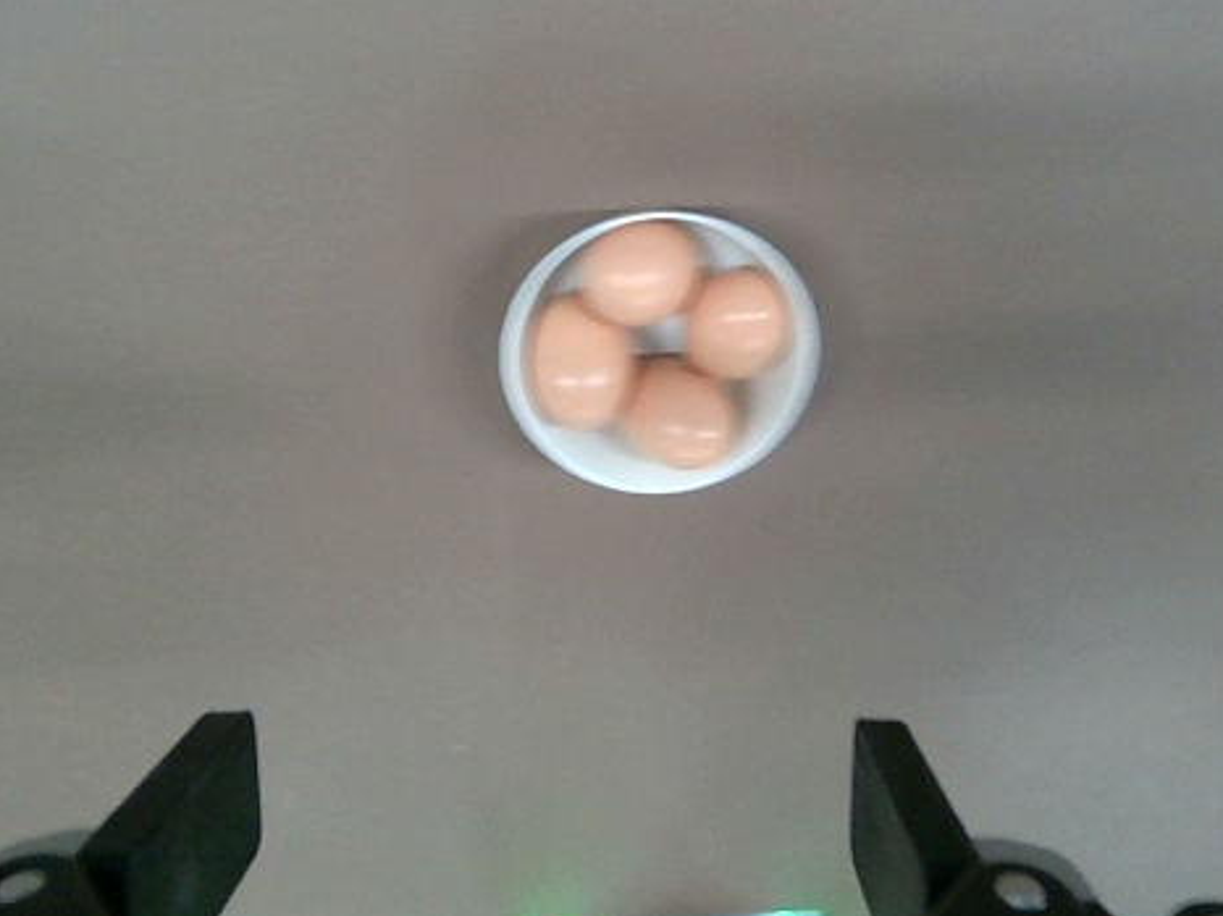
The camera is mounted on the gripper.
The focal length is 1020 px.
estimated width of the egg @ (581, 360): 42 millimetres.
